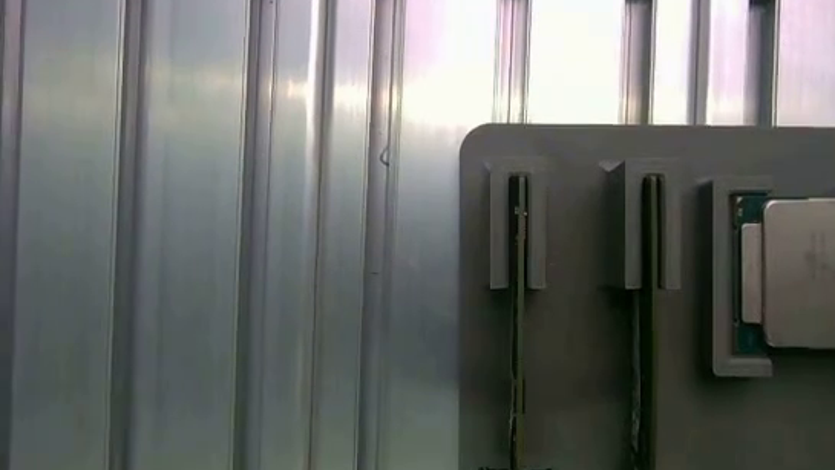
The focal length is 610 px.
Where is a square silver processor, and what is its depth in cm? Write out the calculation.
Location: (829, 248)
Endpoints: (828, 199), (828, 348)
Size in pixels = 348 - 199 = 149 px
Actual size: about 4.2 cm
Distance from the camera = focal length * actual size / size in pixels = 610 * 4.2 / 149 = 17.2 cm
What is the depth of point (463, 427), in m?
0.18
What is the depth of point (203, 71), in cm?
19.0
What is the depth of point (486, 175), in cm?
18.3
